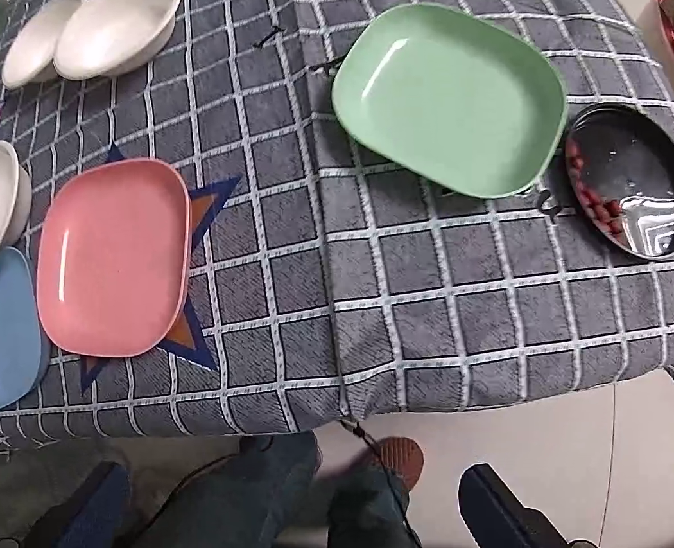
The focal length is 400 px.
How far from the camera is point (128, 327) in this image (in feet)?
0.875

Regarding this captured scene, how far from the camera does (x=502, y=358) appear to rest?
0.728 ft

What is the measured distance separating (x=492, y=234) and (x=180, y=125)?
23.6cm

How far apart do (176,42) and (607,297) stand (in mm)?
390

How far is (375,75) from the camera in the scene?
0.816 feet

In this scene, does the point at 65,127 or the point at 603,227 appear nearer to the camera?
the point at 603,227

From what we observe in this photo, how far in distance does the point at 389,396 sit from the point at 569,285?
0.444 feet

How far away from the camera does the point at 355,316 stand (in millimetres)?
235

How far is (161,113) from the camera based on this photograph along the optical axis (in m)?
0.281

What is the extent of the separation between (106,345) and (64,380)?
0.064m

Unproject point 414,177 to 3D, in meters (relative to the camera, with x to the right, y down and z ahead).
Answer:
(0.049, -0.061, 0.241)

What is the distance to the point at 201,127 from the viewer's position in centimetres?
27.4

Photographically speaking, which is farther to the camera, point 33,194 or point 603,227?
point 33,194

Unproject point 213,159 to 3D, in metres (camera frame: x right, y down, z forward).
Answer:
(-0.086, -0.085, 0.268)

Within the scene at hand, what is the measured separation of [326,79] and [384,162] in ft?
0.255

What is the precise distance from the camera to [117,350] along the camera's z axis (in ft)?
0.857

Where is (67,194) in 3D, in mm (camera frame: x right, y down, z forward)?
(-227, -80, 280)

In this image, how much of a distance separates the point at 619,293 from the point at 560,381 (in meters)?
0.073

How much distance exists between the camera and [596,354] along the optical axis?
214 millimetres

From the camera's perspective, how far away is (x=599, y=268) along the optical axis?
0.719ft
